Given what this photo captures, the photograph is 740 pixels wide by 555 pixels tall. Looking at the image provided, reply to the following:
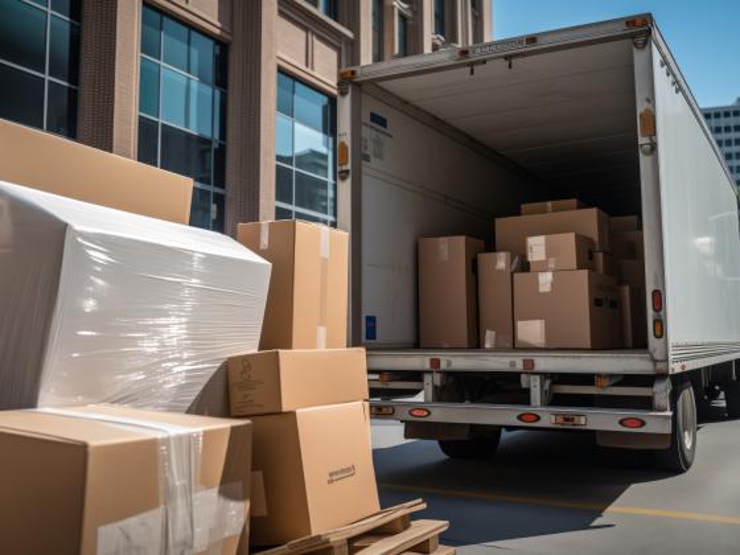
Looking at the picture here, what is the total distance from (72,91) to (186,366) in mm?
11034

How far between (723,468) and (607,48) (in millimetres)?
3712

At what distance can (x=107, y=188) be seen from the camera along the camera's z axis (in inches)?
132

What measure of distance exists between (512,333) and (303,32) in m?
13.8

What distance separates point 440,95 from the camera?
252 inches

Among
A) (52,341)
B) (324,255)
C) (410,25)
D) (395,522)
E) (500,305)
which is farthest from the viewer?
(410,25)

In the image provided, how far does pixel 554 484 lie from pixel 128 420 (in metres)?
4.44

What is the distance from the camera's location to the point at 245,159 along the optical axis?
51.5 ft

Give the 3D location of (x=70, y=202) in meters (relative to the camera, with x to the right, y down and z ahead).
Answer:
(-1.13, -0.28, 2.81)

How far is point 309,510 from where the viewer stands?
291cm

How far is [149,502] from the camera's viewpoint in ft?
7.03

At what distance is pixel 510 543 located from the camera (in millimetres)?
4193

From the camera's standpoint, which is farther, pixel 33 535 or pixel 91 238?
pixel 91 238

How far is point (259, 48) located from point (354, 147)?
35.5 ft

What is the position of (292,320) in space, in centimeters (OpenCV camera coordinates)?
(-37, 21, 360)

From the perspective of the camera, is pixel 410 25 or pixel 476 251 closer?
pixel 476 251

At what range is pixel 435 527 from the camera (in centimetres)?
332

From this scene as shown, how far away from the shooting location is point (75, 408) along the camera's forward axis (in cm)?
245

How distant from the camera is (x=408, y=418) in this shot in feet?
17.5

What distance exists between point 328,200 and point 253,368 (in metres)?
15.7

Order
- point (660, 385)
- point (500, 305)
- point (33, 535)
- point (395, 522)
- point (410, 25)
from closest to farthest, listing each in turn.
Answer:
point (33, 535) → point (395, 522) → point (660, 385) → point (500, 305) → point (410, 25)

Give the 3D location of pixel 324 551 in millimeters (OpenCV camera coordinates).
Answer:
(-168, 1010, 2750)

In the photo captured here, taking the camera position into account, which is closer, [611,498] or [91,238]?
[91,238]
